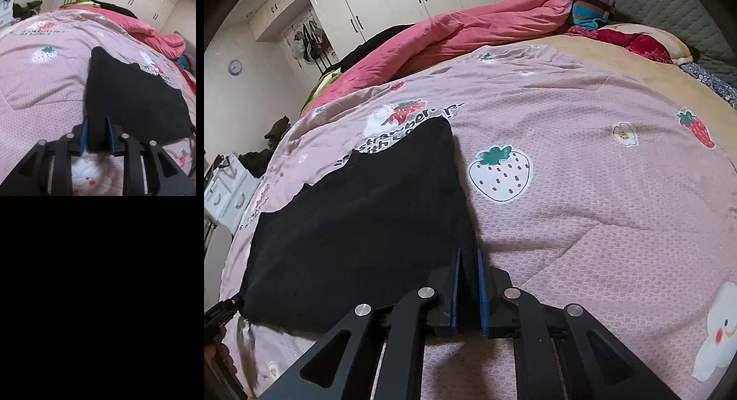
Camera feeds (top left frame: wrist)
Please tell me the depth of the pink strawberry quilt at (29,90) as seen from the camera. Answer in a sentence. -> The pink strawberry quilt at (29,90) is at a depth of 12.2 cm.
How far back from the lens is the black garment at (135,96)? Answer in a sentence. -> The black garment at (135,96) is at a depth of 17.5 cm.
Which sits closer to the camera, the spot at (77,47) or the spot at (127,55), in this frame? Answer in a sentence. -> Comparing how far the spot at (77,47) and the spot at (127,55) are from the camera, the nearer is the spot at (77,47).
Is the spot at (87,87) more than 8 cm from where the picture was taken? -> yes
